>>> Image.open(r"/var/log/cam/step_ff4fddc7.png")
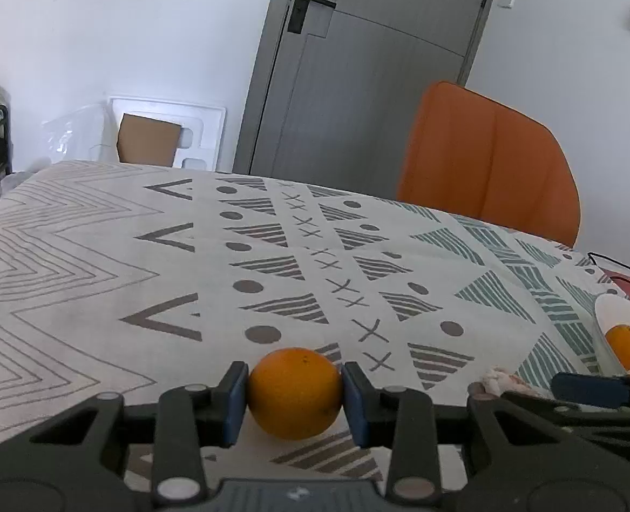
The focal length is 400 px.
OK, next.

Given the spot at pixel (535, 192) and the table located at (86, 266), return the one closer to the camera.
the table located at (86, 266)
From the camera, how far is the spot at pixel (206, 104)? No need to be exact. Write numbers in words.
one thousand four hundred thirty-seven millimetres
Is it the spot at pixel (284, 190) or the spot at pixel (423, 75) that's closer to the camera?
the spot at pixel (284, 190)
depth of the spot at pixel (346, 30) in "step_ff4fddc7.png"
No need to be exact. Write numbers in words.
one thousand three hundred eighty-one millimetres
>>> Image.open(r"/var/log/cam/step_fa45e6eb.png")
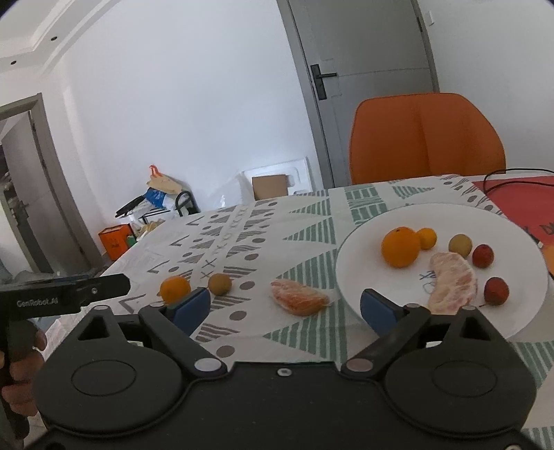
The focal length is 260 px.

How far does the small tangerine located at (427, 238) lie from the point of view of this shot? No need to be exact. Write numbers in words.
two hundred forty-eight millimetres
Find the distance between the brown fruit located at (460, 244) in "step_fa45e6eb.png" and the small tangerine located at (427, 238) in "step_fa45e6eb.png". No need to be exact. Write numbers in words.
thirty-nine millimetres
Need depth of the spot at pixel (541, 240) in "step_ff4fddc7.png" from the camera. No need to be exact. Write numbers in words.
five hundred three millimetres
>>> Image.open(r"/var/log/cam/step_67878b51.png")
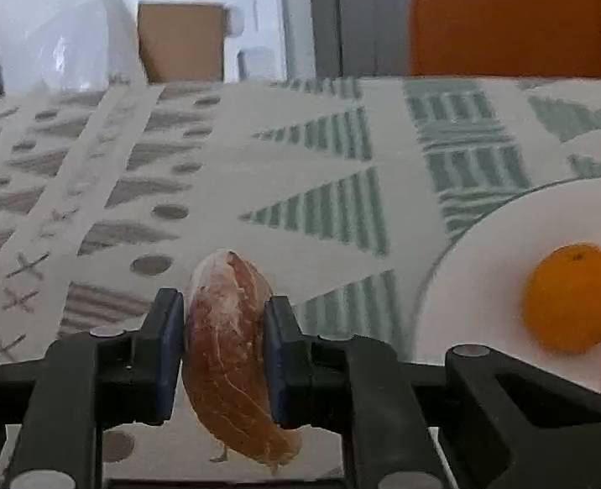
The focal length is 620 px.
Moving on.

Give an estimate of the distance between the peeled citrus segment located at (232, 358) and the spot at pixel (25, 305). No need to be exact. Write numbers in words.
one hundred eighty-six millimetres
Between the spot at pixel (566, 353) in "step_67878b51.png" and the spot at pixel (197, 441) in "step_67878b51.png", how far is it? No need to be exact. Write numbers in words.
one hundred forty millimetres
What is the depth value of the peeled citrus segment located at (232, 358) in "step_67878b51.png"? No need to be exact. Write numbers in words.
one hundred twenty-four millimetres
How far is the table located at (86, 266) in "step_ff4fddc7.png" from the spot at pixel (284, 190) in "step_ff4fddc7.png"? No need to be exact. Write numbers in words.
two hundred eighteen millimetres
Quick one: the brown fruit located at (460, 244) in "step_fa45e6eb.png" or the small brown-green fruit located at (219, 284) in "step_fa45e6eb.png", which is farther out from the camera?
the small brown-green fruit
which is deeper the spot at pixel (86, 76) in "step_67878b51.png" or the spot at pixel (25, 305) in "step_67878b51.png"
the spot at pixel (86, 76) in "step_67878b51.png"
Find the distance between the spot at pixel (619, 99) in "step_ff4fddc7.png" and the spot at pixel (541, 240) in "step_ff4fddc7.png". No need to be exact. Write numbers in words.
seven hundred eighty-six millimetres
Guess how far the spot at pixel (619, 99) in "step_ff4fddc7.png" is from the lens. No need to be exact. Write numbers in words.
eight hundred forty-three millimetres
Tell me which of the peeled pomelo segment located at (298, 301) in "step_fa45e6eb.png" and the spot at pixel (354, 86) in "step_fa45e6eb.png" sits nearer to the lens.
the peeled pomelo segment located at (298, 301) in "step_fa45e6eb.png"
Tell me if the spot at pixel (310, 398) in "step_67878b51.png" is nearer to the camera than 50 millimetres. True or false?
false
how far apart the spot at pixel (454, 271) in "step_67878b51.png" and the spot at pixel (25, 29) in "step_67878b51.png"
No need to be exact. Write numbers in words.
one thousand seven hundred ninety-nine millimetres
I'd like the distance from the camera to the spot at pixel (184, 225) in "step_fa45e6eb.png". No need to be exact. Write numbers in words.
five hundred thirty-five millimetres
